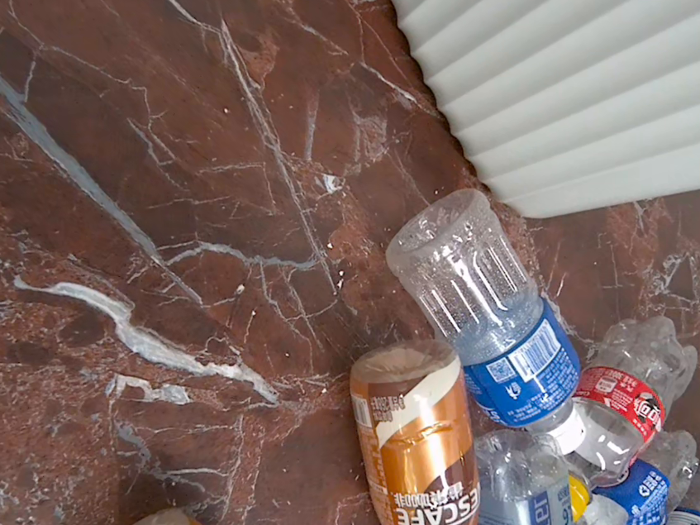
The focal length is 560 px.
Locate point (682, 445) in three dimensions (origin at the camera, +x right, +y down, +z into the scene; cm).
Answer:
(23.8, 12.3, 38.6)

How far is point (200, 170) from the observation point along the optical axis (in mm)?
278

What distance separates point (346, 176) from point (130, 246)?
0.127 meters

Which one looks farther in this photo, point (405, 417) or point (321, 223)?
point (321, 223)

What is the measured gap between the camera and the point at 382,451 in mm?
263

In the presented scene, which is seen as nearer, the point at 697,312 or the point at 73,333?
the point at 73,333

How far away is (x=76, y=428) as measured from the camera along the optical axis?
0.755ft

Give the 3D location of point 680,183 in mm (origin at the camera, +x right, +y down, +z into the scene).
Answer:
(163, -35, 281)

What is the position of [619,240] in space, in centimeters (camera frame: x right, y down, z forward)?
(22.2, -1.4, 46.5)

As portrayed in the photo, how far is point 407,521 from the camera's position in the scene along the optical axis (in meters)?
0.264

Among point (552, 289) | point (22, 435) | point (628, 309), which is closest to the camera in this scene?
point (22, 435)

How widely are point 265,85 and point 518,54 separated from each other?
130 millimetres

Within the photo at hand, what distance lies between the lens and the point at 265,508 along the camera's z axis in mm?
269

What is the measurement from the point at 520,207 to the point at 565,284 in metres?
0.091

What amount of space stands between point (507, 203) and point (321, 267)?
5.44 inches

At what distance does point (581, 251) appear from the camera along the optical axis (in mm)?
436

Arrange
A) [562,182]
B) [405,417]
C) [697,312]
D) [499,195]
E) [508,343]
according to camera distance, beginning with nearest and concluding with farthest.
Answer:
[405,417], [508,343], [562,182], [499,195], [697,312]

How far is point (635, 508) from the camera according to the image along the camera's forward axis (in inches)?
14.07

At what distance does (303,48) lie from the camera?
0.322 m

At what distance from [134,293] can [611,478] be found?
312mm

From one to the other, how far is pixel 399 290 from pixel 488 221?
2.69 inches

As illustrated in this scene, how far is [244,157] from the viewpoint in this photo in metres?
0.292
